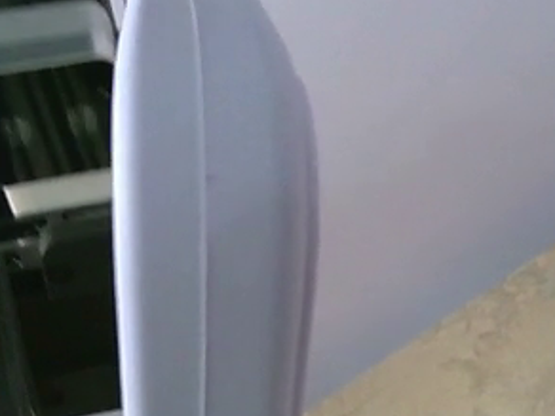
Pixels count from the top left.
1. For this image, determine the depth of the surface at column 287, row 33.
Roughly 712 millimeters.
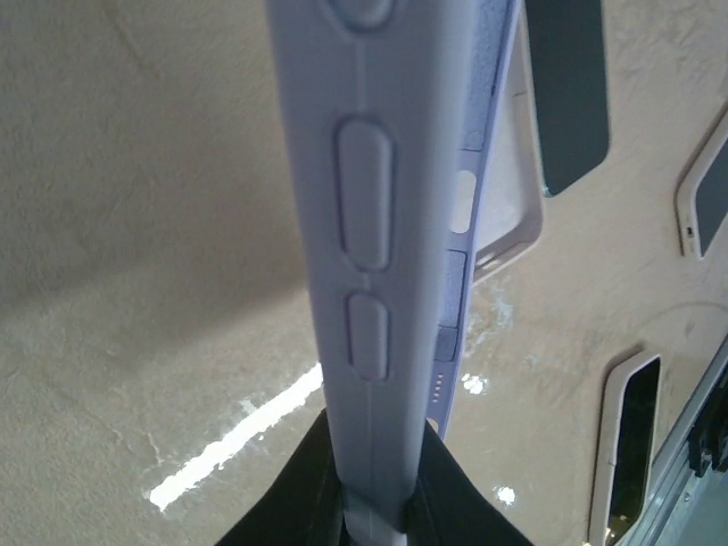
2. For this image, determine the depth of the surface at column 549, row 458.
Roughly 281 millimeters.
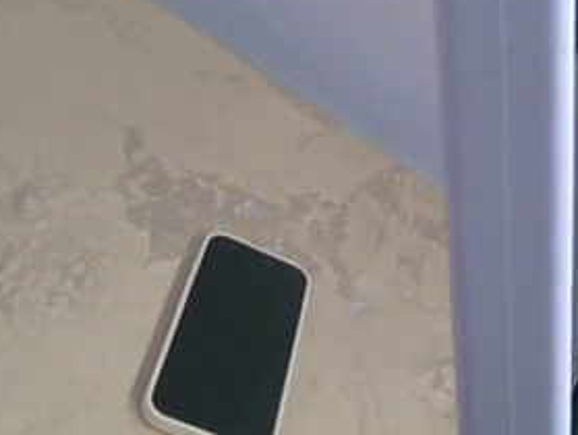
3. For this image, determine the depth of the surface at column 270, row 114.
Roughly 675 millimeters.
